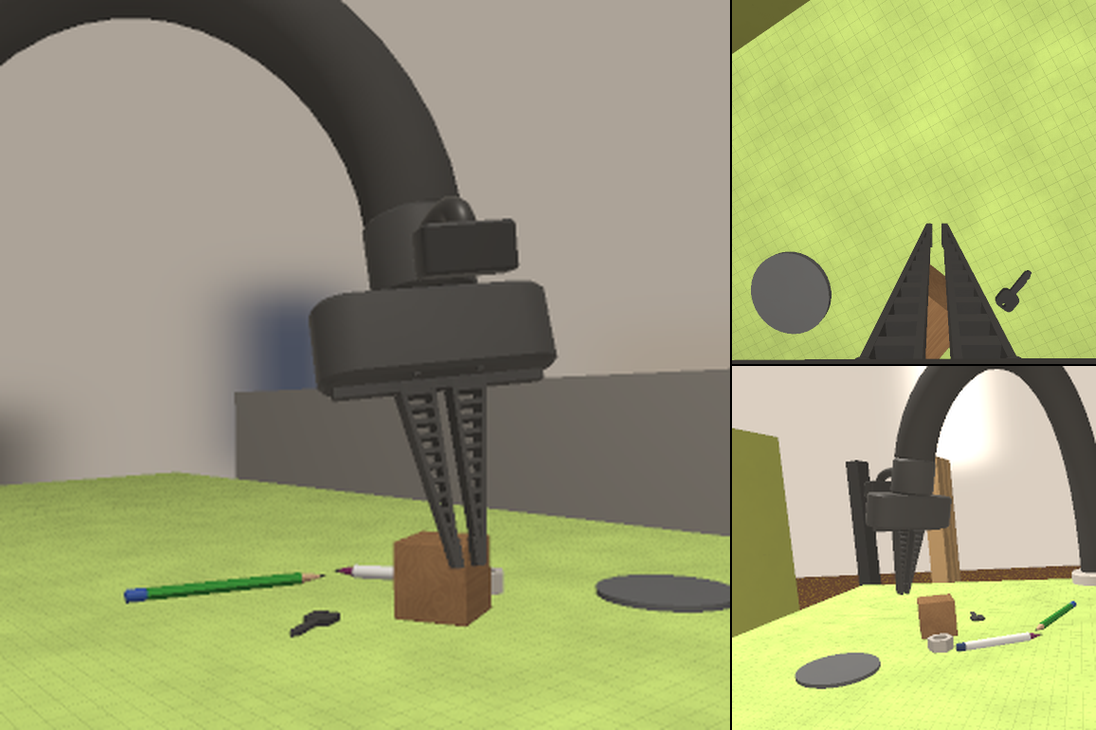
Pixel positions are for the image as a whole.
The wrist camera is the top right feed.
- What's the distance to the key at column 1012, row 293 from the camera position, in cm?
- About 16.9cm
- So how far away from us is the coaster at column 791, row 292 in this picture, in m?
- About 0.215m
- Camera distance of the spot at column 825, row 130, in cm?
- About 20.2cm
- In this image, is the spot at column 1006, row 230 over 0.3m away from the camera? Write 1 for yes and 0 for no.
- 0
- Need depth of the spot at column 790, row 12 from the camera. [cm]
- About 38.8cm
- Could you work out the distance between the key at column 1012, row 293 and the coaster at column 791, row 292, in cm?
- About 22.6cm
